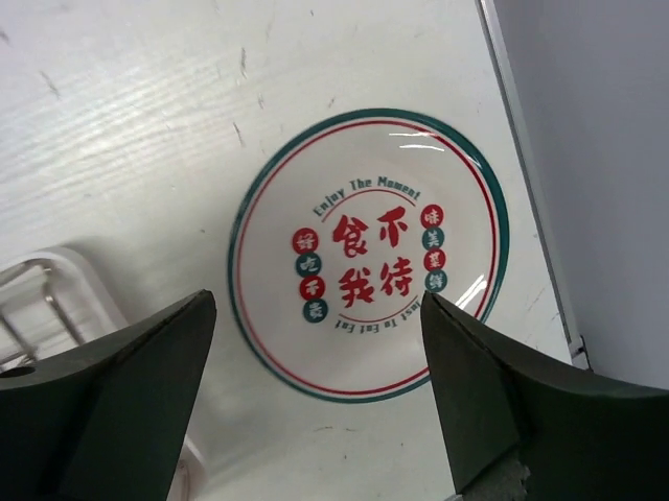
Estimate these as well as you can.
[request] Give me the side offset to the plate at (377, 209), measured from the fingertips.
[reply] Taken left-right from the claw, the plate at (377, 209) is located 36 mm to the right.
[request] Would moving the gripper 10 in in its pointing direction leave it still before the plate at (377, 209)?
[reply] Nope.
